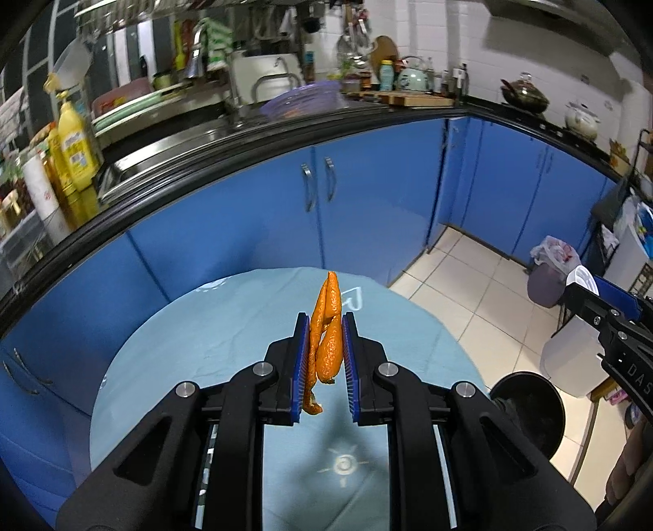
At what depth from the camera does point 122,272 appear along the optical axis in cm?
29.6

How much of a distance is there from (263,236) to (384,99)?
0.603 meters

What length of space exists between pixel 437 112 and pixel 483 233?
2.824 ft

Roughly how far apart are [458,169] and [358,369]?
55.26 inches

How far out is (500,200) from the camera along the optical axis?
1.106 meters

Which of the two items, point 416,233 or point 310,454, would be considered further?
point 416,233

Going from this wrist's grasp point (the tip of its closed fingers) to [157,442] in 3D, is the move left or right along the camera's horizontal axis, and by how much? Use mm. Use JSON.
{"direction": "left", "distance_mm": 45}

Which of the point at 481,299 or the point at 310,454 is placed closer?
the point at 310,454

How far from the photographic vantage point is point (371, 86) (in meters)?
1.057

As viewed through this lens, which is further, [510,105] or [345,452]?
[510,105]

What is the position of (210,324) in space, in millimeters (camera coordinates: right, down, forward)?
(-170, 90, 338)

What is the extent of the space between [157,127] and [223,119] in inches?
9.21

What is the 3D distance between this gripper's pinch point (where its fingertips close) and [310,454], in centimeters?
17.6

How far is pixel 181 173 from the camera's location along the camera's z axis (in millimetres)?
315

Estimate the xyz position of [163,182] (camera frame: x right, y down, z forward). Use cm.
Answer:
(-23.6, -11.8, 30.1)

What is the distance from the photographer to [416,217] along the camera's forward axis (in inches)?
39.39

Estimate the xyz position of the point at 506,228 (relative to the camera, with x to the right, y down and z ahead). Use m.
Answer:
(1.024, -0.199, 1.155)

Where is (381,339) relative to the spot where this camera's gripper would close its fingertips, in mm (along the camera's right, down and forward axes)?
(72, 62, 175)

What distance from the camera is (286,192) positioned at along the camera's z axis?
47.1cm

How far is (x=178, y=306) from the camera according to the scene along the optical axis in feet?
1.215

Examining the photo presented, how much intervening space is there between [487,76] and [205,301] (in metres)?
1.962

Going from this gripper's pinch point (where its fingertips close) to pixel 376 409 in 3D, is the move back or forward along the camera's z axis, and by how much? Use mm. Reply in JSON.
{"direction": "back", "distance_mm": 68}

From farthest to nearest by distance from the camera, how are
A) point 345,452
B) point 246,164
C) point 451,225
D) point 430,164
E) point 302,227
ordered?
1. point 451,225
2. point 430,164
3. point 302,227
4. point 246,164
5. point 345,452

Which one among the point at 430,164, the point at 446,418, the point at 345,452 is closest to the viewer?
the point at 446,418

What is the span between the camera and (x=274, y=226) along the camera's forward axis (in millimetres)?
492

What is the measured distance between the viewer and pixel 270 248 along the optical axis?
51.2cm

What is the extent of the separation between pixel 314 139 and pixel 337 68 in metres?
0.790
